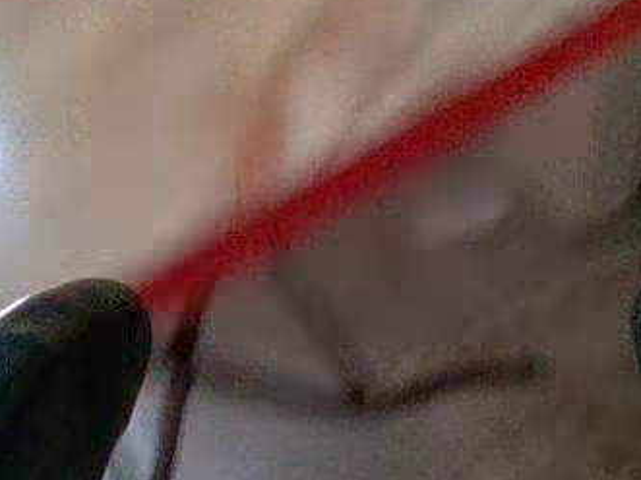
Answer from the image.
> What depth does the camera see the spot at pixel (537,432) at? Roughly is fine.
34 inches
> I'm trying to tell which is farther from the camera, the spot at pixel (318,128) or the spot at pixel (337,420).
The spot at pixel (337,420)
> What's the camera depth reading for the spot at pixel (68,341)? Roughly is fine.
3 inches
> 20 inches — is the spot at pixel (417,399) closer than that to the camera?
No
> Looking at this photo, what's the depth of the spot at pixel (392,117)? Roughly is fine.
7 inches
